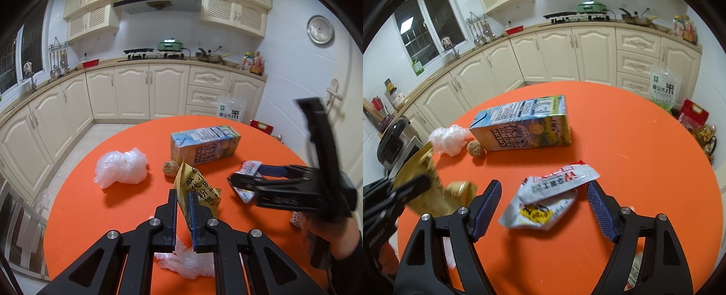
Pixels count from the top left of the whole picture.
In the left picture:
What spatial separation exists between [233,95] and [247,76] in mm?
279

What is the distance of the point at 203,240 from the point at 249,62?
68.27 inches

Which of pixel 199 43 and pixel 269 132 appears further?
pixel 199 43

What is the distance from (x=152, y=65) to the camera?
1.318 m

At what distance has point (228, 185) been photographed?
232 millimetres

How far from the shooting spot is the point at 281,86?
0.977 metres

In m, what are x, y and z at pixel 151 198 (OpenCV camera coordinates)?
(-0.046, 0.062, 0.204)

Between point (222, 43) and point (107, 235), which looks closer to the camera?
point (107, 235)

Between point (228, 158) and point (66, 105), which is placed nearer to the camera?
point (228, 158)

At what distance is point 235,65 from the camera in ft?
4.724

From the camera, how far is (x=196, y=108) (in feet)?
5.280

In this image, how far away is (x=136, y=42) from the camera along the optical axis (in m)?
1.515

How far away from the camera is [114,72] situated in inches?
53.26

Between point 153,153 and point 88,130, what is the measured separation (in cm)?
185.3

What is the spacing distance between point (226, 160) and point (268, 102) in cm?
136.9

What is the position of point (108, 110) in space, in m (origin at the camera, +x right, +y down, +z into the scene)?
(-1.005, -0.610, 1.686)

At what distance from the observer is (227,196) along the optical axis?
0.215m
